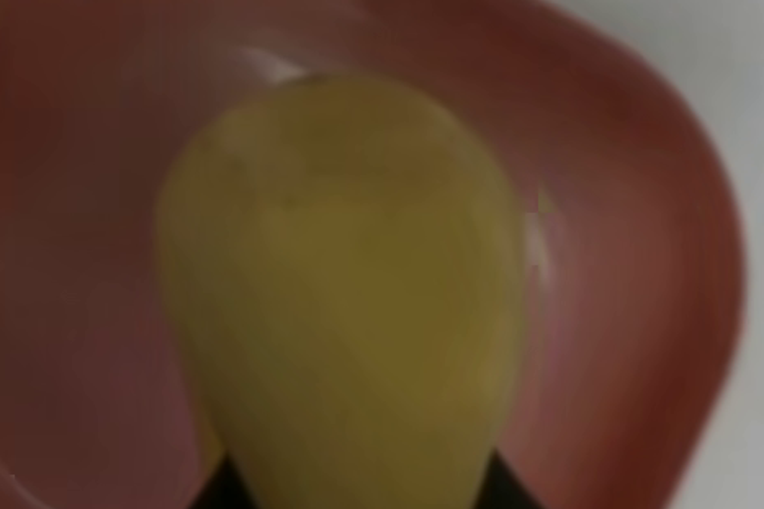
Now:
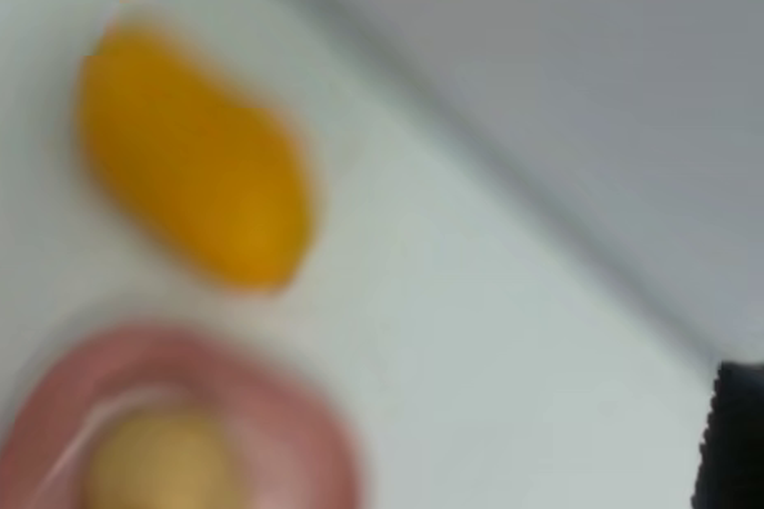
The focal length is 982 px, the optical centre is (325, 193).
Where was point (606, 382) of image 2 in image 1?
out of view
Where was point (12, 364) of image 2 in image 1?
out of view
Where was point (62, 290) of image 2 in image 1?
out of view
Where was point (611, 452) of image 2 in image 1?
out of view
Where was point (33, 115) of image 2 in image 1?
out of view
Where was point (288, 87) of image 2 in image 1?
out of view
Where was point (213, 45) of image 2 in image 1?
out of view
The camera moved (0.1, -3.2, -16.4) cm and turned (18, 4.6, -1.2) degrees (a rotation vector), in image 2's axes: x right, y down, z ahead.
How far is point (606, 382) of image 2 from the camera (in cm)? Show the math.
In image 1: out of view, so can't triangulate
Depth ≈ 37.4 cm
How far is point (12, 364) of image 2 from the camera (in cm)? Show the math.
In image 1: out of view, so can't triangulate
Depth ≈ 36.1 cm
